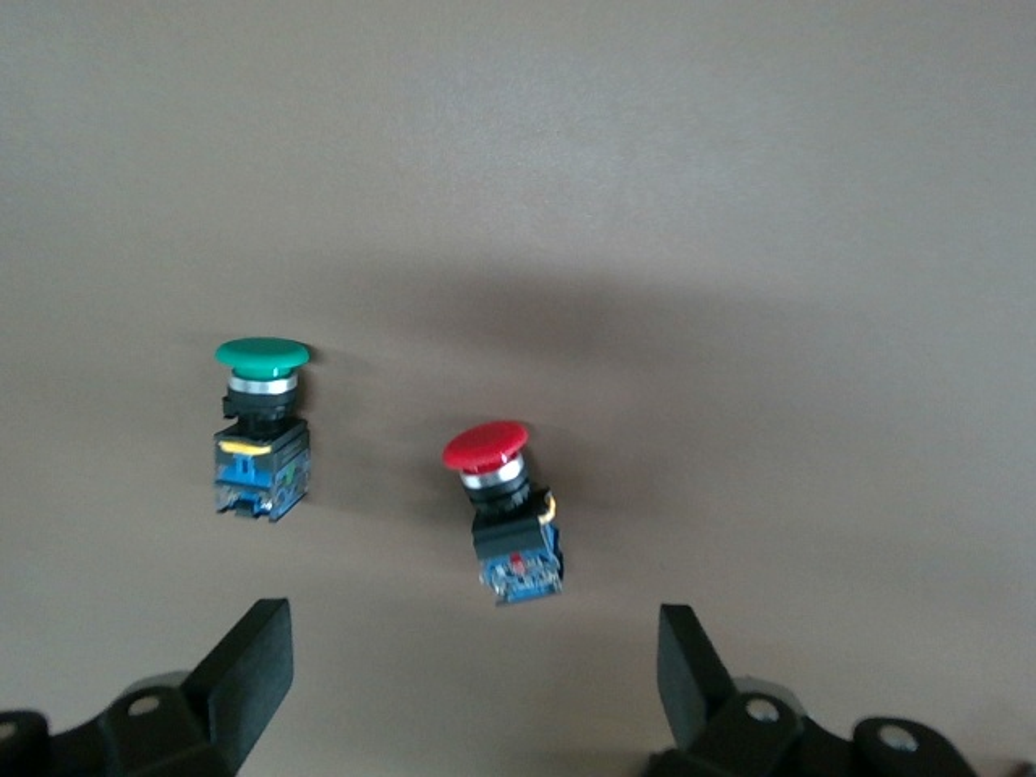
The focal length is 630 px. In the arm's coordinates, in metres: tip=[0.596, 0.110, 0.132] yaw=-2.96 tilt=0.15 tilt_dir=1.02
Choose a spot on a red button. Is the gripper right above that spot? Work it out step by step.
Red button: at (488, 445)
Going straight down, the gripper lands at: (519, 472)
Error right in the picture ≈ -0.014 m
Error up in the picture ≈ 0.012 m
Picture right, in the arm's axes = (cos(yaw), sin(yaw)) = (cos(-2.96), sin(-2.96)) = (-0.984, -0.181)
Picture up, in the arm's axes = (-sin(yaw), cos(yaw)) = (0.181, -0.984)
Move = error right × picture right + error up × picture up = -0.014 × (-0.984, -0.181) + 0.012 × (0.181, -0.984) = (0.016, -0.009) m
Goal = tip + move = (0.596, 0.110) + (0.016, -0.009) = (0.612, 0.101) m
Length of the move = √(0.016² + (-0.009)²) = 0.018 m
Lined up (within 0.02 m)? 0.018 < 0.02, so yes
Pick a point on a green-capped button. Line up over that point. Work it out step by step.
Green-capped button: at (253, 356)
Going straight down, the gripper lands at: (519, 472)
Error right in the picture ≈ -0.111 m
Error up in the picture ≈ 0.052 m
Picture right, in the arm's axes = (cos(yaw), sin(yaw)) = (cos(-2.96), sin(-2.96)) = (-0.984, -0.181)
Picture up, in the arm's axes = (-sin(yaw), cos(yaw)) = (0.181, -0.984)
Move = error right × picture right + error up × picture up = -0.111 × (-0.984, -0.181) + 0.052 × (0.181, -0.984) = (0.119, -0.031) m
Goal = tip + move = (0.596, 0.110) + (0.119, -0.031) = (0.715, 0.079) m
Length of the move = √(0.119² + (-0.031)²) = 0.123 m
Lined up before the move (within 0.02 m)? 0.123 ≥ 0.02, so no
